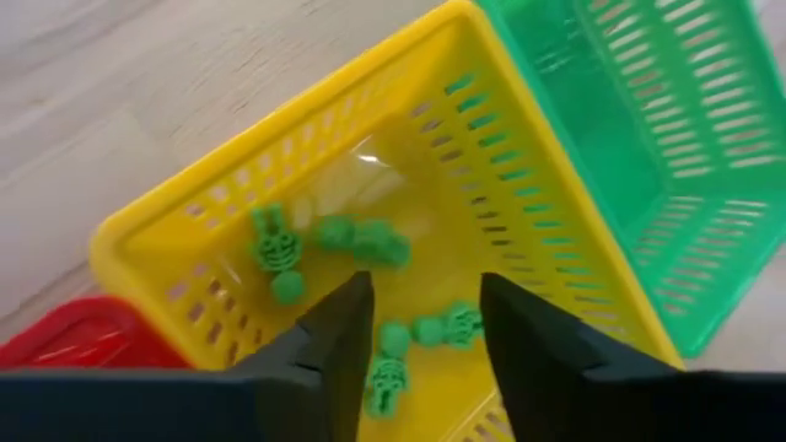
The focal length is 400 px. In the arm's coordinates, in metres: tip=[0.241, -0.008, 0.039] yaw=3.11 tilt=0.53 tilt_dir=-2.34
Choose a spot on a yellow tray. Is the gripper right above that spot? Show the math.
Yellow tray: at (172, 197)
Spot straight below the gripper: (378, 278)
Gap right in the picture ≈ -0.063 m
Gap up in the picture ≈ 0.024 m
Picture right, in the arm's axes = (cos(yaw), sin(yaw)) = (cos(3.11), sin(3.11)) = (-1.000, 0.032)
Picture up, in the arm's axes = (-sin(yaw), cos(yaw)) = (-0.032, -1.000)
Move = gap right × picture right + gap up × picture up = -0.063 × (-1.000, 0.032) + 0.024 × (-0.032, -1.000) = (0.062, -0.026) m
Target = tip + move = (0.241, -0.008) + (0.062, -0.026) = (0.303, -0.034) m
Distance to move = √(0.062² + (-0.026)²) = 0.067 m
Lined up (within 0.02 m)? 0.067 ≥ 0.02, so no
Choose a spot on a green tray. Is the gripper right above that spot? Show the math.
Green tray: at (688, 160)
Spot straight below the gripper: (378, 278)
Gap right in the picture ≈ 0.160 m
Gap up in the picture ≈ 0.055 m
Picture right, in the arm's axes = (cos(yaw), sin(yaw)) = (cos(3.11), sin(3.11)) = (-1.000, 0.032)
Picture up, in the arm's axes = (-sin(yaw), cos(yaw)) = (-0.032, -1.000)
Move = gap right × picture right + gap up × picture up = 0.160 × (-1.000, 0.032) + 0.055 × (-0.032, -1.000) = (-0.162, -0.050) m
Target = tip + move = (0.241, -0.008) + (-0.162, -0.050) = (0.079, -0.058) m
Distance to move = √((-0.162)² + (-0.050)²) = 0.170 m
Lined up (within 0.02 m)? 0.170 ≥ 0.02, so no
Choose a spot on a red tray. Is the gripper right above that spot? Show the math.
Red tray: at (86, 334)
Spot straight below the gripper: (378, 278)
Gap right in the picture ≈ -0.079 m
Gap up in the picture ≈ -0.003 m
Picture right, in the arm's axes = (cos(yaw), sin(yaw)) = (cos(3.11), sin(3.11)) = (-1.000, 0.032)
Picture up, in the arm's axes = (-sin(yaw), cos(yaw)) = (-0.032, -1.000)
Move = gap right × picture right + gap up × picture up = -0.079 × (-1.000, 0.032) + (-0.003) × (-0.032, -1.000) = (0.079, 0.000) m
Target = tip + move = (0.241, -0.008) + (0.079, 0.000) = (0.320, -0.008) m
Distance to move = √(0.079² + 0.000²) = 0.079 m
Lined up (within 0.02 m)? 0.079 ≥ 0.02, so no
